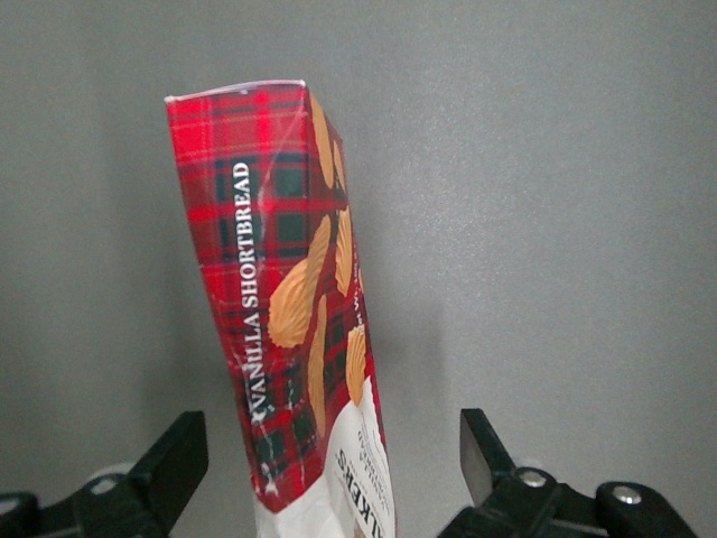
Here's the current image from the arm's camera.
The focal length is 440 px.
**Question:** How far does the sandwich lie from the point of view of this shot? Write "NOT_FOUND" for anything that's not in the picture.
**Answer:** NOT_FOUND

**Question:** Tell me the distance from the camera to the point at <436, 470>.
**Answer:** About 244mm.

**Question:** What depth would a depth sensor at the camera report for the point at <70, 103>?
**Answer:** About 226mm.

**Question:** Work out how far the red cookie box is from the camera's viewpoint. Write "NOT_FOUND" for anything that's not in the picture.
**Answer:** About 125mm.

